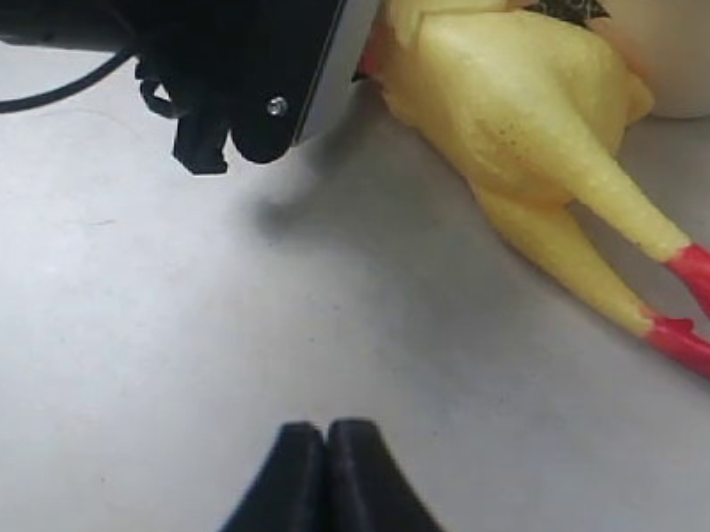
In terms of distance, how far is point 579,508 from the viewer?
0.357m

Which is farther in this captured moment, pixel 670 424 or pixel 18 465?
pixel 18 465

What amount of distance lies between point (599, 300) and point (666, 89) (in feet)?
0.323

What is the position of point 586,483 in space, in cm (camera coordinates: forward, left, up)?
(36.0, -9.3, -8.8)

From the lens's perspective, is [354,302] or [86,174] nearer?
[354,302]

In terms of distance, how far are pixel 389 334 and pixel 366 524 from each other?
0.310m

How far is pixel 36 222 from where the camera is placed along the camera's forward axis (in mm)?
457

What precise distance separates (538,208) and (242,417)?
16.1cm

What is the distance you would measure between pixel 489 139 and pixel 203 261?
15.9cm

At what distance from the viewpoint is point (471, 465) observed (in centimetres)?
37.1

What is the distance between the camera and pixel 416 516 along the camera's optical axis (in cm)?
9.1

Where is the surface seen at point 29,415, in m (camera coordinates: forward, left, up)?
(0.415, 0.155, -0.072)

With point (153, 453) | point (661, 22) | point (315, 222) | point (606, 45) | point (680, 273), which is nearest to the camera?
point (680, 273)

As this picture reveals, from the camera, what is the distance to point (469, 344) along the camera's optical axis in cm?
39.1

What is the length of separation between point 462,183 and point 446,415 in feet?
0.369

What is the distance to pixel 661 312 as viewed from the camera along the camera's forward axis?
38.0 centimetres

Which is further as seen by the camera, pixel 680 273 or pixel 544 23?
pixel 544 23

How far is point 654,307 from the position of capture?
382 millimetres

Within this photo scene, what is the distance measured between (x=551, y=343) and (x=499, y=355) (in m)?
0.023

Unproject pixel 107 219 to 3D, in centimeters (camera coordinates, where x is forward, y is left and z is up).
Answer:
(45.0, 12.8, 2.4)

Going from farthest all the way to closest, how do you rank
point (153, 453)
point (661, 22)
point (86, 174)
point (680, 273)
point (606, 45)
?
point (86, 174) → point (153, 453) → point (606, 45) → point (661, 22) → point (680, 273)

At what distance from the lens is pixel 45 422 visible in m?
0.413

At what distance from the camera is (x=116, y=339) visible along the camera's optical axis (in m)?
0.422
